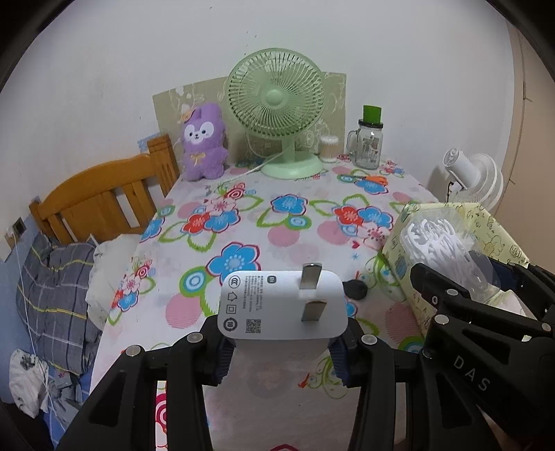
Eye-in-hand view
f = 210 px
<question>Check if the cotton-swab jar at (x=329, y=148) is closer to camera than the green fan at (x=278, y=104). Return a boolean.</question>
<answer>false</answer>
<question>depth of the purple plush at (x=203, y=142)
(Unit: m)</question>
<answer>0.51 m</answer>
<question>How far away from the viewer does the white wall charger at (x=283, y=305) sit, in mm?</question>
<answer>75 mm</answer>
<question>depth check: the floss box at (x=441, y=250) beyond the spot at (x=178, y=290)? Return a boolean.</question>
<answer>false</answer>
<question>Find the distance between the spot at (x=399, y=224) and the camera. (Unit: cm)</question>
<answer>25 cm</answer>
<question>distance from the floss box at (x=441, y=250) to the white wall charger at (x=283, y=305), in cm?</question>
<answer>13 cm</answer>
